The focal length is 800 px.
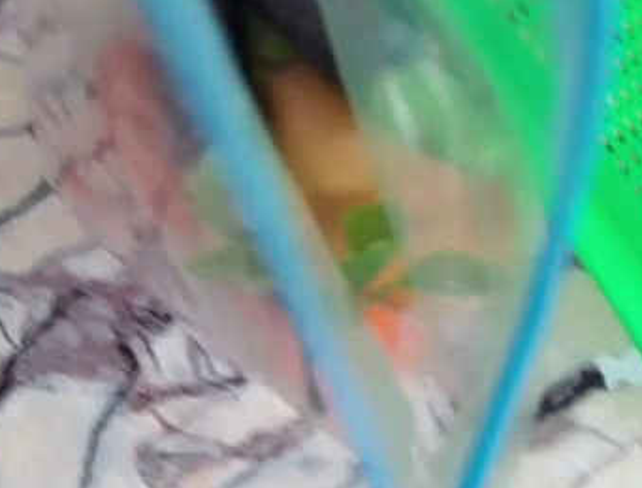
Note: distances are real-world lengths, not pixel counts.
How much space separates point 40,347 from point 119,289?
5.9cm

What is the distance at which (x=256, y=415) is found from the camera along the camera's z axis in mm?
356

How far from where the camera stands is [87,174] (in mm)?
397

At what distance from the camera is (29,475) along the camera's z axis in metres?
0.391

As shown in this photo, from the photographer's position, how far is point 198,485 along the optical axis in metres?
0.362

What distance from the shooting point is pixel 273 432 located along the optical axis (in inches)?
13.92

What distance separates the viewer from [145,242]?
1.256 ft

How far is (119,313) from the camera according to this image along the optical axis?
0.384 m

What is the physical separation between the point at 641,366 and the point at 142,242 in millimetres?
239

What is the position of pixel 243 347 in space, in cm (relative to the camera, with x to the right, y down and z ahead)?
(-3.6, 4.7, 36.1)

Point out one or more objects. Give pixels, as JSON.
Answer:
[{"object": "zip-top bag", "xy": [164, 164]}]

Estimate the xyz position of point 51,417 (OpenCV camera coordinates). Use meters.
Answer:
(-0.143, 0.091, 0.390)

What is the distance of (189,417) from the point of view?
36.7cm

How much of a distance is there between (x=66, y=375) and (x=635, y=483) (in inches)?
10.95
